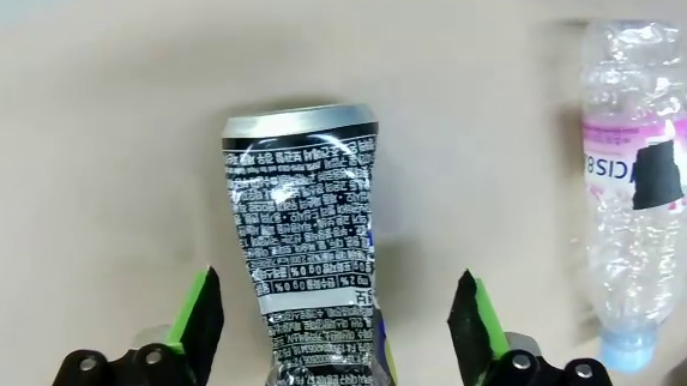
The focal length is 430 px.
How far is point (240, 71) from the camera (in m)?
0.158
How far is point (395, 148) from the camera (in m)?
0.168
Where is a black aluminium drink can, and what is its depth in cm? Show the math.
Position in the image: (303, 235)
Opposite edges: (249, 275), (375, 265)
Apparent span = sqrt((375 - 249)**2 + (275 - 265)**2) = 126 px
True span ~ 3.7 cm
Distance from the camera = focal length * true span / apparent span = 430 * 3.7 / 126 = 12.6 cm
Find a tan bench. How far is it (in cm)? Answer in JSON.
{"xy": [65, 188], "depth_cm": 15.7}
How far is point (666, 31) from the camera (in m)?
0.130
